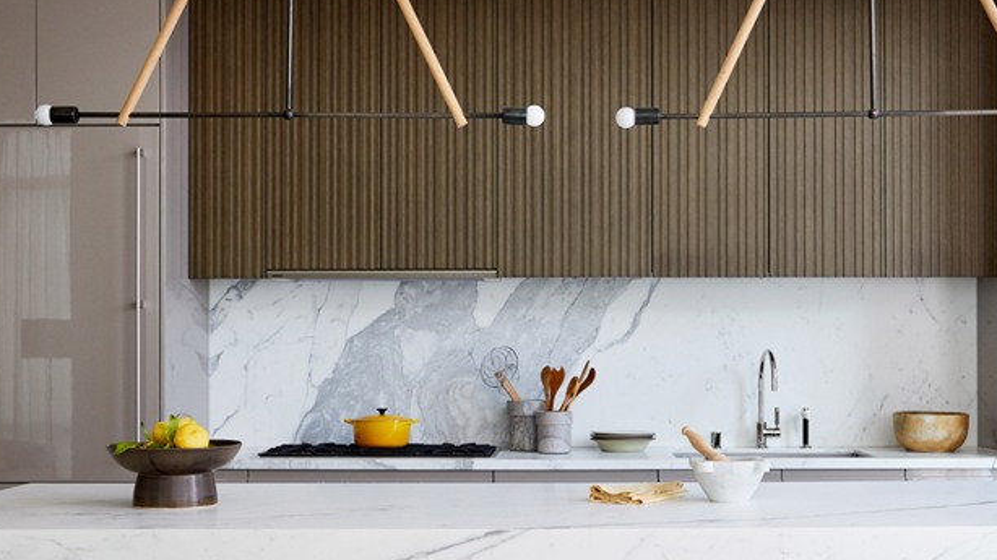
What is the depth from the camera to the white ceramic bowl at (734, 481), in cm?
271.7
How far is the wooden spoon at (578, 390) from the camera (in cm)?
473.8
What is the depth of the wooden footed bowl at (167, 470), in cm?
267.8
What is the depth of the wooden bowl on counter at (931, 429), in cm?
457.0
